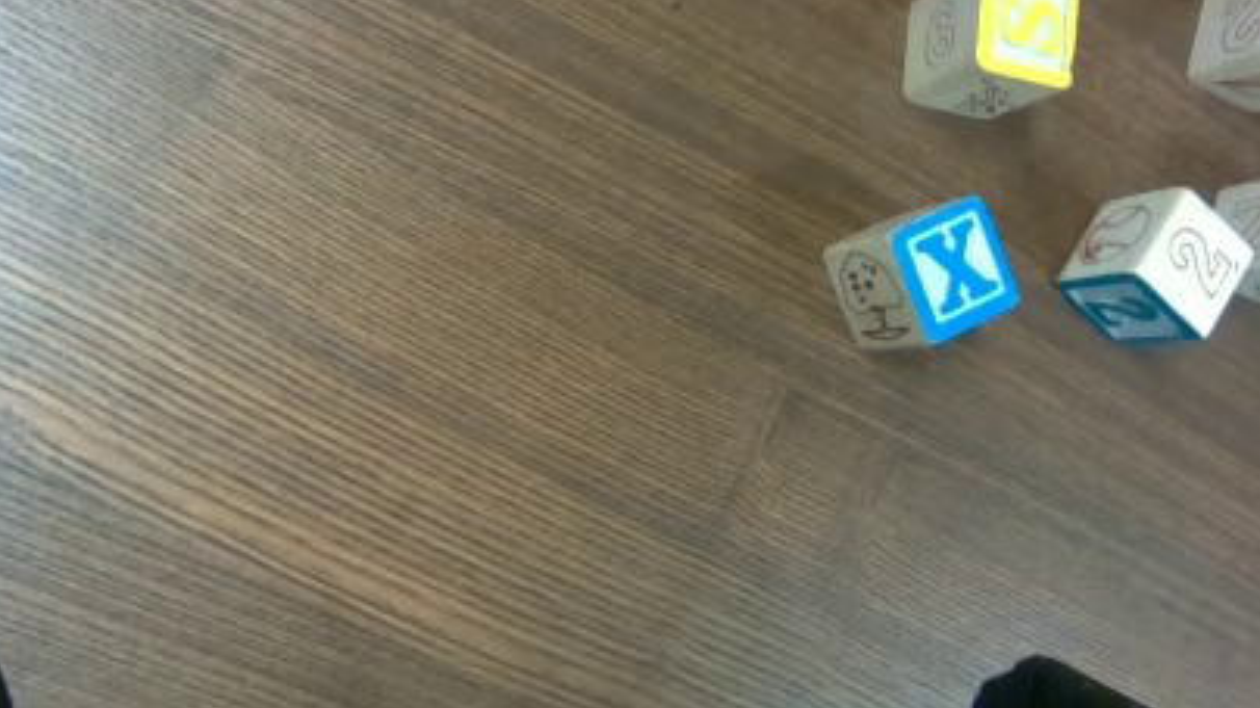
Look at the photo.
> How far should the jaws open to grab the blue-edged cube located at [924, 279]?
1.6 inches
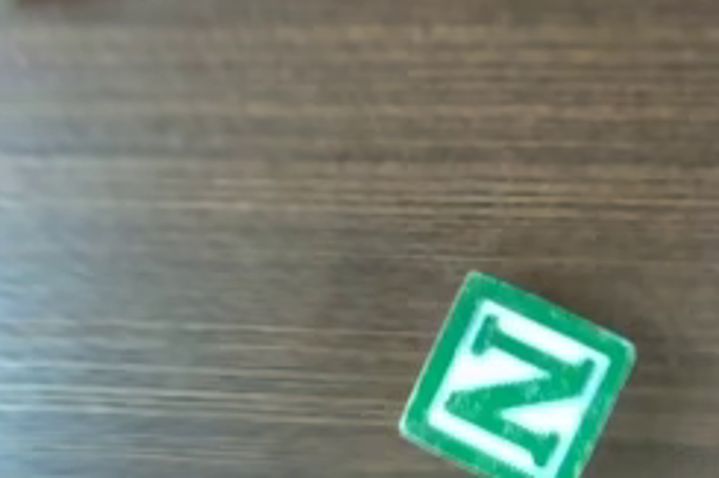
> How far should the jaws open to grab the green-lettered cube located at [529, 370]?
1.2 inches
